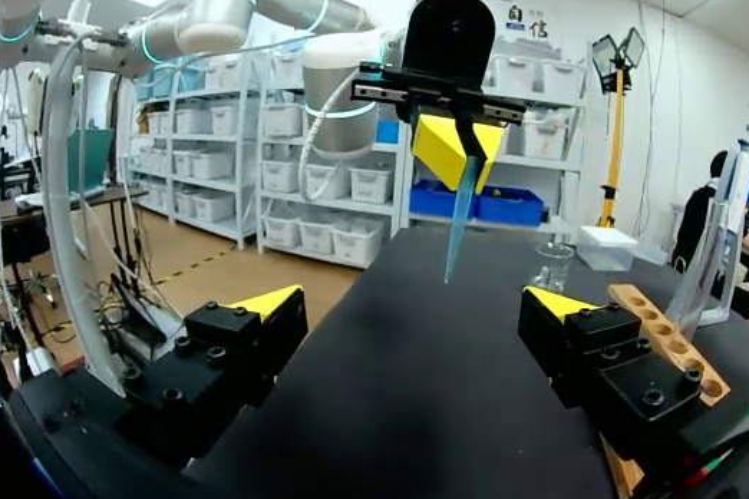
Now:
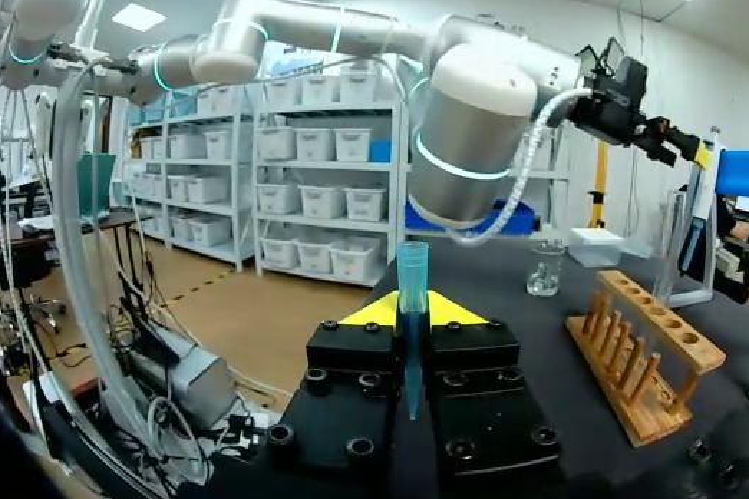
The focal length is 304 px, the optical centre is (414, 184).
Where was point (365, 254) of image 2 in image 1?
[367, 236]
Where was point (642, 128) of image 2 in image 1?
moved
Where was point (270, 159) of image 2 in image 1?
[275, 136]
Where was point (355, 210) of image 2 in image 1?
[359, 190]
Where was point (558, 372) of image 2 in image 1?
[551, 405]
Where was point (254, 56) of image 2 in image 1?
[242, 26]
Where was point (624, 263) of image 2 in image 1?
[636, 269]
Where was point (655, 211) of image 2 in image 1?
[666, 212]
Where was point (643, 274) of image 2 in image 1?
[656, 285]
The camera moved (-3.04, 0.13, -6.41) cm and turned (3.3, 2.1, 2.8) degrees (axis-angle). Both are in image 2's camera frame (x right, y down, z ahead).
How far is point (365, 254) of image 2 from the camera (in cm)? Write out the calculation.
In image 1: (367, 236)
Lens distortion: small
With the camera's turn undone = (367, 236) rotated by (-3.3, -2.1, -2.8) degrees = (358, 257)
Disparity in x = 358 − 365 = -7 px, too small to triangulate
Estimated depth ≈ 204.4 cm
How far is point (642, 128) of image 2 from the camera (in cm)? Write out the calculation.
In image 1: it moved, so can't triangulate
Estimated depth ≈ 27.1 cm
